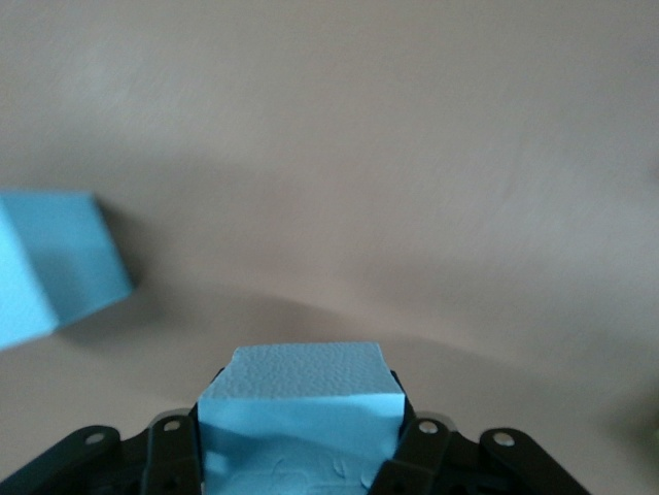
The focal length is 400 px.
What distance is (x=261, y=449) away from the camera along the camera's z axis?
0.375 feet

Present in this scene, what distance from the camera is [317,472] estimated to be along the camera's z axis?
117 millimetres

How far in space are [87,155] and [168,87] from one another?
0.057 m

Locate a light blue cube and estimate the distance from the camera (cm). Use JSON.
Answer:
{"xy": [298, 406], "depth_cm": 11.5}

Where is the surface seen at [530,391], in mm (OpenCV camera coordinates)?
(112, 79, 224)

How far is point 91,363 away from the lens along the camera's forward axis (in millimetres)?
226

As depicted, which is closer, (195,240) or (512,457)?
(512,457)

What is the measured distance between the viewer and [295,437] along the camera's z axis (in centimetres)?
11.5

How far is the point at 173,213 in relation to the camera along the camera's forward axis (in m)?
0.213

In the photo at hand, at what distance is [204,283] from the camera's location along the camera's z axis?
218mm

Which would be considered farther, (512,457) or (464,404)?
(464,404)

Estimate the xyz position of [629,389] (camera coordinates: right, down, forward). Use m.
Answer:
(0.167, 0.077, 0.223)

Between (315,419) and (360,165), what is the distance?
0.434ft

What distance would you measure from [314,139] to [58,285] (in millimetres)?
136

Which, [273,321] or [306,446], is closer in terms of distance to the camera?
[306,446]

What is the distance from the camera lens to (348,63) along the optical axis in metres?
0.200

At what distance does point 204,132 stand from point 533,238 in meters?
0.182

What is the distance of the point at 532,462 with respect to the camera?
0.321ft
